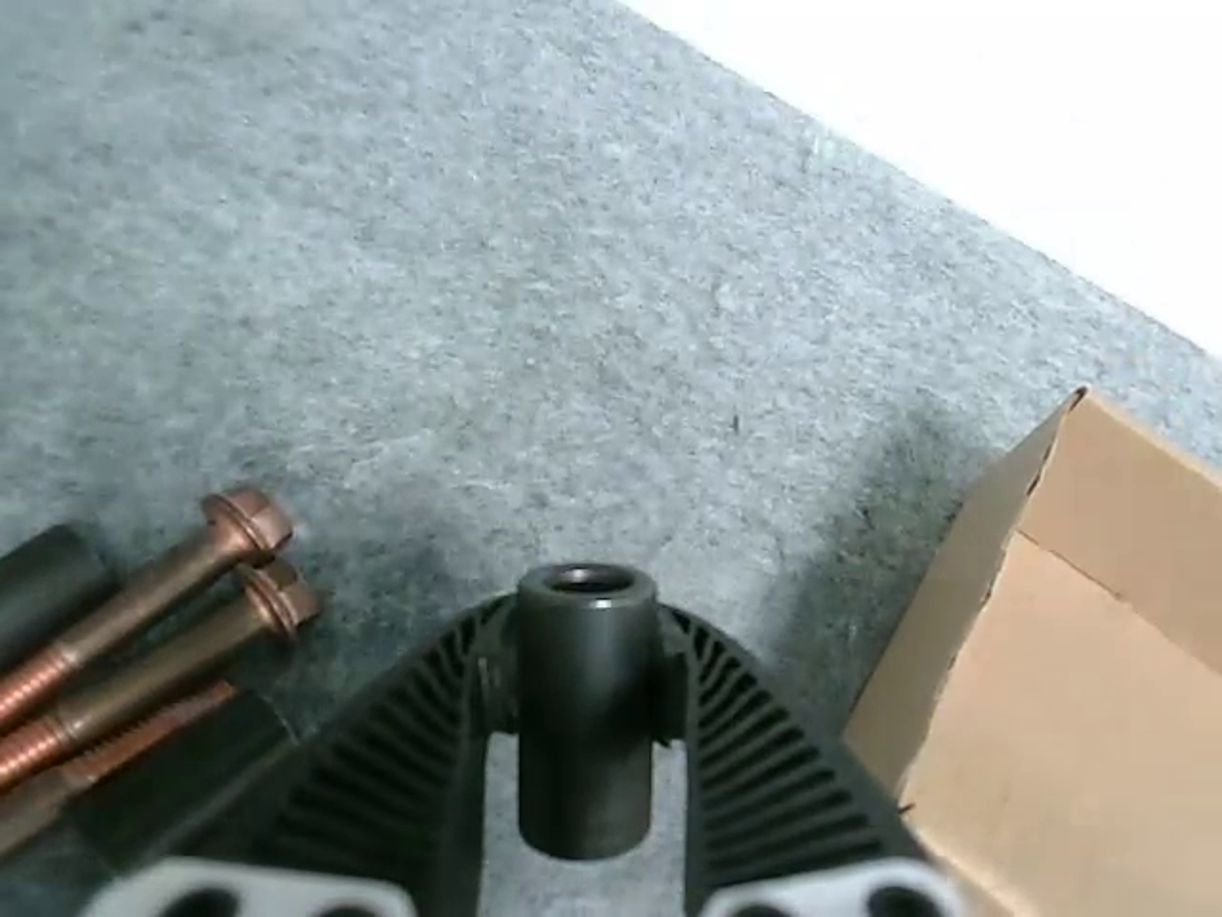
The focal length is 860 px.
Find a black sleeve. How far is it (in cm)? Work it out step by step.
Position in the image: (587, 705)
Edges: (588, 563), (595, 859)
Span in pixels = √((595 − 588)² + (859 − 563)²) = 296 px
Actual span ≈ 3.8 cm
Distance from the camera = focal length × actual span ÷ span in pixels = 860 × 3.8 ÷ 296 = 11.0 cm
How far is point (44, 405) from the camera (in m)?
0.19
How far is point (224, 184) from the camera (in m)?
0.25
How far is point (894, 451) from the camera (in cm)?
26.8
